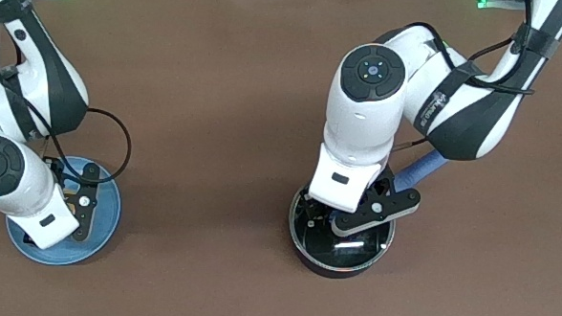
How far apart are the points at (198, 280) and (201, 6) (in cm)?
55.2
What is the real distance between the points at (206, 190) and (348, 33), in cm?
42.1
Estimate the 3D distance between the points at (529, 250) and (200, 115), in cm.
64.0
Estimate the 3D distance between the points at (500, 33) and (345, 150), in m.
0.658
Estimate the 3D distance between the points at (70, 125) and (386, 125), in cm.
41.2
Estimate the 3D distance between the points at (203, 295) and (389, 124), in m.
0.508
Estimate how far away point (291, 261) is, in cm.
107.5
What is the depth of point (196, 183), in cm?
113.0
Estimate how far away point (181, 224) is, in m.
1.103
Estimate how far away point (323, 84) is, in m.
1.189
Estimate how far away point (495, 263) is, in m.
1.081
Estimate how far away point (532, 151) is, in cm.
114.3
